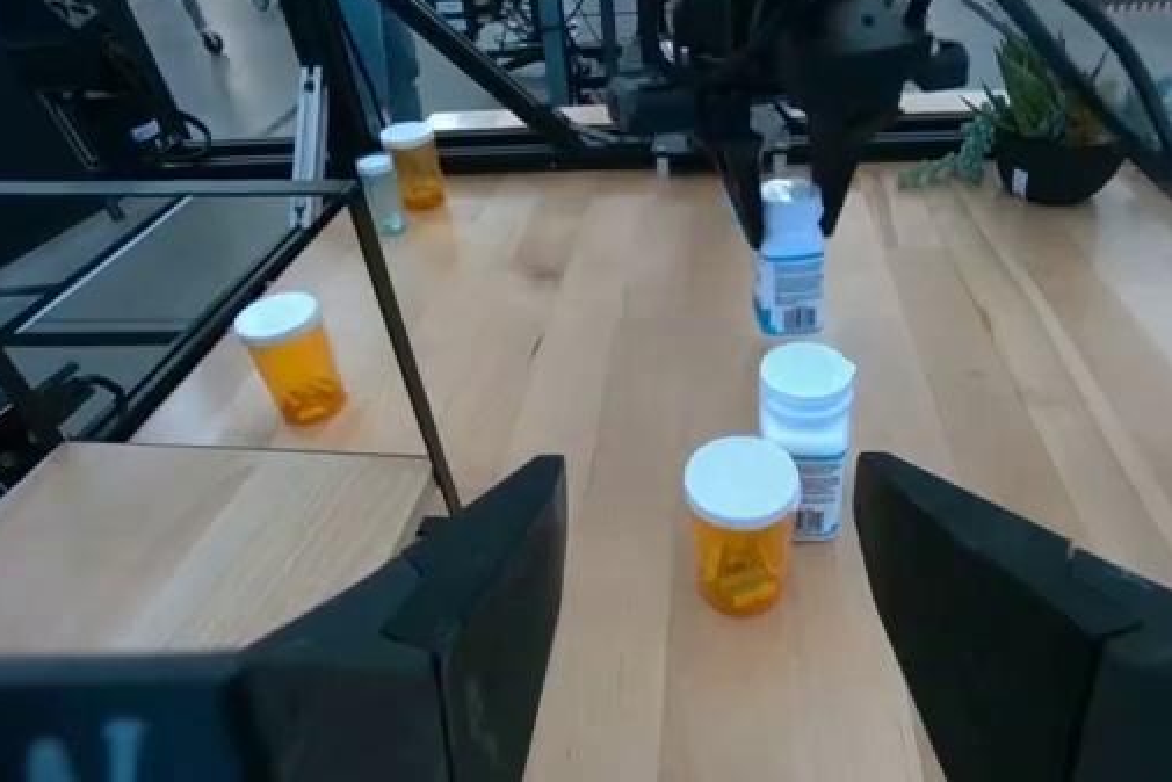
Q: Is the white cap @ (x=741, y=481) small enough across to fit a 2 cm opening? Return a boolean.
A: False
